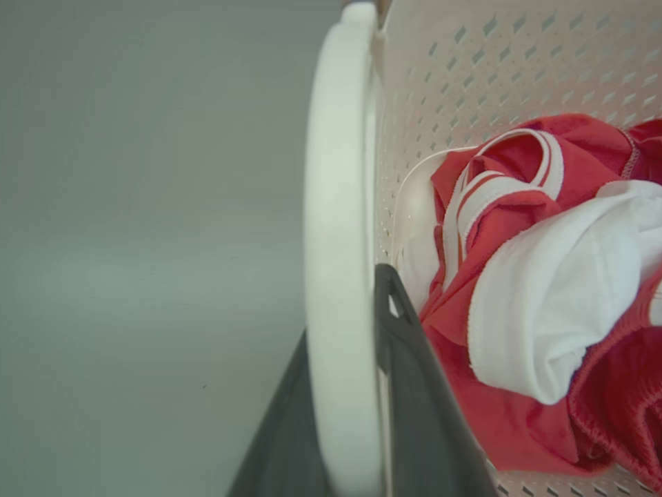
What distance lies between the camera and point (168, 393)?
292 mm

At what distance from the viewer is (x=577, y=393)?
0.126 meters

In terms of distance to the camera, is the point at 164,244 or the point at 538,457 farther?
the point at 164,244

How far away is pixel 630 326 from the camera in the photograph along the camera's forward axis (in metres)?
0.109

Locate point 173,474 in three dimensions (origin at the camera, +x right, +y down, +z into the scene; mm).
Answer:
(-129, 185, 269)

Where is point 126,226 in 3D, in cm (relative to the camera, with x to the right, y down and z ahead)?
(-21.4, -2.3, 36.6)

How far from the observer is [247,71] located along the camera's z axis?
1.340ft

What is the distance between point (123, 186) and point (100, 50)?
0.587ft

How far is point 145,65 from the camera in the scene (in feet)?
1.355

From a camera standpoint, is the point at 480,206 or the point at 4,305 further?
the point at 4,305

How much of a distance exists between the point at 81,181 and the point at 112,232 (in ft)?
0.259

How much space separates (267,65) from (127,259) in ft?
0.884

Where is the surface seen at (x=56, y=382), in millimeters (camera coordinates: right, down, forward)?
(-240, 118, 296)

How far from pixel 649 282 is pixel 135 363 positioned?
36.0 cm

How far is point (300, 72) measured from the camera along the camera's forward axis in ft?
1.328

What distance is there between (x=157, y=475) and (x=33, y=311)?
7.81 inches

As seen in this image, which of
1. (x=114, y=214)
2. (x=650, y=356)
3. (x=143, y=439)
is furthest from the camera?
(x=114, y=214)

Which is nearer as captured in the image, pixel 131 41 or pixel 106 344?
pixel 106 344

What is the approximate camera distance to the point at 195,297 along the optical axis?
31.2 centimetres

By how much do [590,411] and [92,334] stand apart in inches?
14.84

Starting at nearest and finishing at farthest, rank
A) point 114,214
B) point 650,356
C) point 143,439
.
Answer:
point 650,356, point 143,439, point 114,214

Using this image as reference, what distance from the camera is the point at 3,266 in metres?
0.359

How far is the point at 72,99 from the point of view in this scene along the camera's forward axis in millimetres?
409
